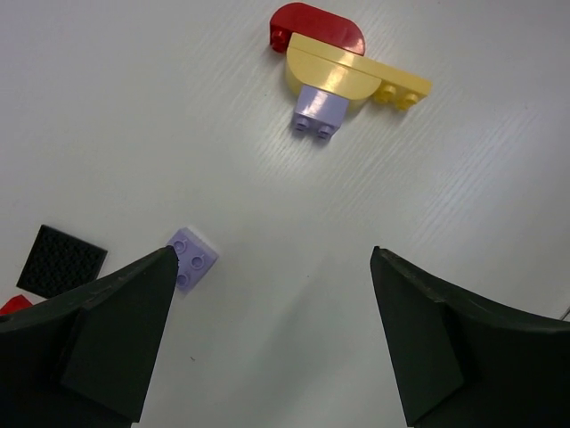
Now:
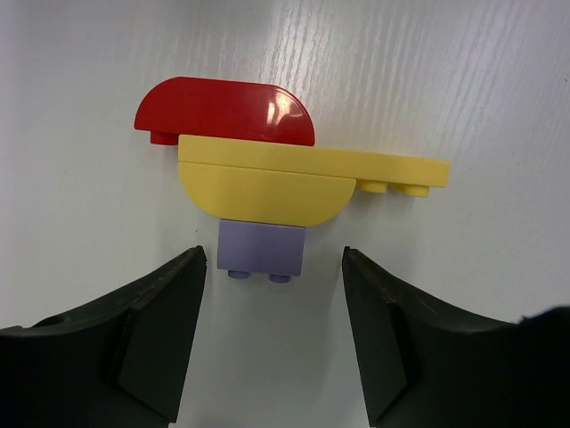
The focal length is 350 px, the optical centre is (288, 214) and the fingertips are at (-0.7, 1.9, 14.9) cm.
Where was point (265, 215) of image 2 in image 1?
[329, 87]
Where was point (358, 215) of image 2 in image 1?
[370, 116]
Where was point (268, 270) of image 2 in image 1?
[322, 119]
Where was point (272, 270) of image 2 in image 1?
[324, 120]
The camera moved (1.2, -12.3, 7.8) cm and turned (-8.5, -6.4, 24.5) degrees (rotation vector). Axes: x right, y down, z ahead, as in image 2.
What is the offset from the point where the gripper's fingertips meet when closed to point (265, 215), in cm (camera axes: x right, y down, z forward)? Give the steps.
Match in image 1: (329, 87)
Lens distortion: small
With the camera's turn undone = (329, 87) rotated by (8.5, 6.4, -24.5) degrees = (299, 9)
Parallax in y = 9 - 215 = -206 px
Pixels from centre = 9 - 214 = -205 px
Depth = (focal length * move down - pixels from centre * move ahead) / parallax = (350 * (-12.3) - (-205) * 7.8) / (-206) = (-4305 - (-1599)) / (-206) = -2706 / (-206) = 13.1 cm
Right of the camera = (x - centre x) * depth / focal length = (265 - 288) * 13.1 / 350 = -0.9 cm
Down from the camera = (y - centre y) * depth / focal length = (215 - 214) * 13.1 / 350 = 0.0 cm
Offset = (right, down, depth) - fingertips = (-0.9, 0.0, 13.1) - (-0.7, 1.9, 14.9) = (-0.2, -1.9, -1.8) cm
Between the fingers? no
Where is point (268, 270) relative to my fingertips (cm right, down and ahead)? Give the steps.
Match in image 1: (322, 119)
Lens distortion: small
With the camera's turn undone = (322, 119) rotated by (8.5, 6.4, -24.5) degrees = (307, 46)
Parallax in y = 46 - 270 = -224 px
Pixels from centre = 46 - 214 = -168 px
Depth = (focal length * move down - pixels from centre * move ahead) / parallax = (350 * (-12.3) - (-168) * 7.8) / (-224) = (-4305 - (-1310.4)) / (-224) = -2994.6 / (-224) = 13.4 cm
Right of the camera = (x - centre x) * depth / focal length = (268 - 288) * 13.4 / 350 = -0.8 cm
Down from the camera = (y - centre y) * depth / focal length = (270 - 214) * 13.4 / 350 = 2.1 cm
Offset = (right, down, depth) - fingertips = (-0.8, 2.1, 13.4) - (-0.7, 1.9, 14.9) = (-0.1, 0.2, -1.5) cm
Between the fingers? maybe
